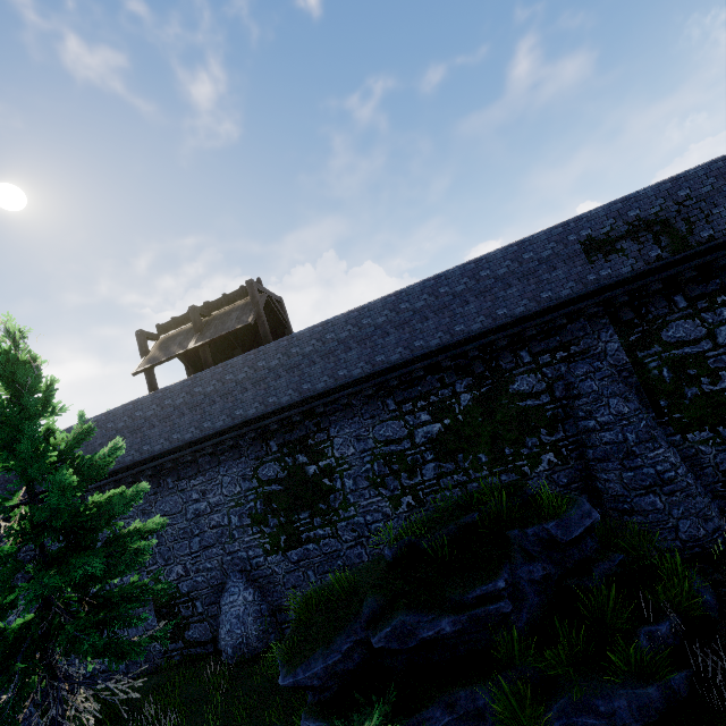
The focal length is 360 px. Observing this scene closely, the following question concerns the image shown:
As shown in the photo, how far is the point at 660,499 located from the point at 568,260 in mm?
7584

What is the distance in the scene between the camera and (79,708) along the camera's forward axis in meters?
6.98

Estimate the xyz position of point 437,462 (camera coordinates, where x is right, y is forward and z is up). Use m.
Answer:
(2.64, 12.92, -3.53)

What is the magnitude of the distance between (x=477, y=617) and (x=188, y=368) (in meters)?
17.5

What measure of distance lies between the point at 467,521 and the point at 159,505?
514 inches

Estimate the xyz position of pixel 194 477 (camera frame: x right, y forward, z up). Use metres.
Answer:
(-7.00, 15.09, -4.74)

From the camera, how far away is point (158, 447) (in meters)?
15.1

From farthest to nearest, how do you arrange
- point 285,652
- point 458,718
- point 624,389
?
point 624,389
point 285,652
point 458,718

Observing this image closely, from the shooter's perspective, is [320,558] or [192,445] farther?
[192,445]

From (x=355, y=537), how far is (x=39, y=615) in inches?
346

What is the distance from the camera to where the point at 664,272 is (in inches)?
454

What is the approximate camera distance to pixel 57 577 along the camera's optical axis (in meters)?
6.46

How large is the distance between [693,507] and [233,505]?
15.0 m

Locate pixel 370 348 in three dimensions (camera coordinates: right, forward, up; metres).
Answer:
(0.27, 13.38, 0.52)

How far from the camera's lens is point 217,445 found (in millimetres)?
14992

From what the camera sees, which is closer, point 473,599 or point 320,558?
point 473,599

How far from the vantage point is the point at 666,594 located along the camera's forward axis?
716cm

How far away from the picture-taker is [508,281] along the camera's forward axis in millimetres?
12492

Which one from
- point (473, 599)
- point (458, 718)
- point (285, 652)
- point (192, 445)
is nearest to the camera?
point (458, 718)

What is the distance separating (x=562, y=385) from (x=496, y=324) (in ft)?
9.77

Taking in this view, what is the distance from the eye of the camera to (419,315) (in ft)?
42.9

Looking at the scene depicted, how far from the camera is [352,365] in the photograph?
13477 millimetres
